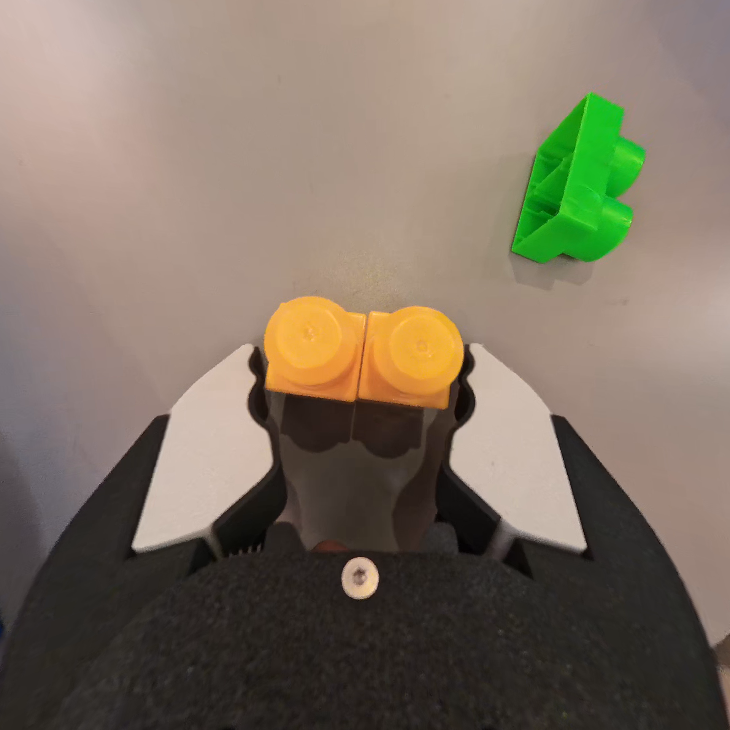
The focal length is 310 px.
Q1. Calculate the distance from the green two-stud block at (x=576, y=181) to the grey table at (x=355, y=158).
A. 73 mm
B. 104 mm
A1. B. 104 mm

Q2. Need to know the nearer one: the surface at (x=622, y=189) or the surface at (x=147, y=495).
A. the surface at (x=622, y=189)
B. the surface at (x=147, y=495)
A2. B. the surface at (x=147, y=495)

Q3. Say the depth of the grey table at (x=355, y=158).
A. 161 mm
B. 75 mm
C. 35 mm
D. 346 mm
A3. A. 161 mm

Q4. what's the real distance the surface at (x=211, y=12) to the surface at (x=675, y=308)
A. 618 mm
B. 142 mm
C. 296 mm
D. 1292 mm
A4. C. 296 mm

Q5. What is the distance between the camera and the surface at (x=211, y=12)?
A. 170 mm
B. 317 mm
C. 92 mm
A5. A. 170 mm

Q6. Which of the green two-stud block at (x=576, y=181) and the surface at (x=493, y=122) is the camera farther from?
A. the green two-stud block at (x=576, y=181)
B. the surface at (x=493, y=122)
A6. B. the surface at (x=493, y=122)

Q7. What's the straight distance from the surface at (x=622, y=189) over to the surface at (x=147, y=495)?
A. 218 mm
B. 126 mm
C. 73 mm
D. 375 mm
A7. A. 218 mm

